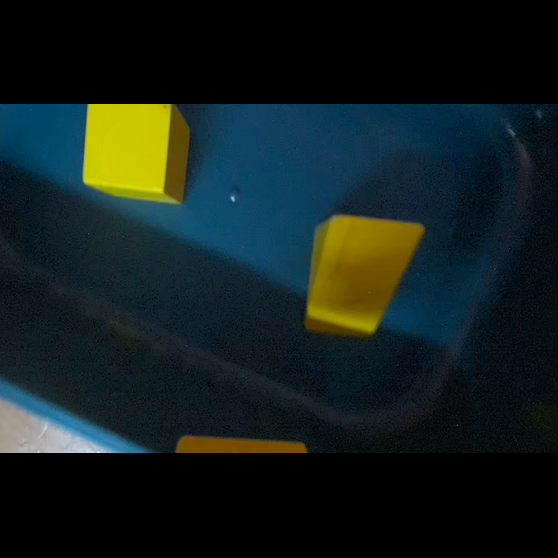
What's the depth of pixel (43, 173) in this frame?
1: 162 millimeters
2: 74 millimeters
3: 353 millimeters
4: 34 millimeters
1
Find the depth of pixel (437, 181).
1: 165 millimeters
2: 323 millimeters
1
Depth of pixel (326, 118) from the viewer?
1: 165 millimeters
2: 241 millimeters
1
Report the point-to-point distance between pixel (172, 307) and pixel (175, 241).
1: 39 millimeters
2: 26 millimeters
2
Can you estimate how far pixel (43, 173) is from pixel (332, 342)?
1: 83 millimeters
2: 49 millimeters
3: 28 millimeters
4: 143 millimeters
4
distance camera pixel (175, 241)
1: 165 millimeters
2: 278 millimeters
1
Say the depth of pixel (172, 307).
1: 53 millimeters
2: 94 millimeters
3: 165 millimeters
3
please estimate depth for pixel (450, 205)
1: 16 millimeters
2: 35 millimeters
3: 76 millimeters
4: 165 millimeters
4
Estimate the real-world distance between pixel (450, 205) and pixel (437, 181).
11 millimeters.
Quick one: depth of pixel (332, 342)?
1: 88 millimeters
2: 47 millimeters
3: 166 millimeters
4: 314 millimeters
3
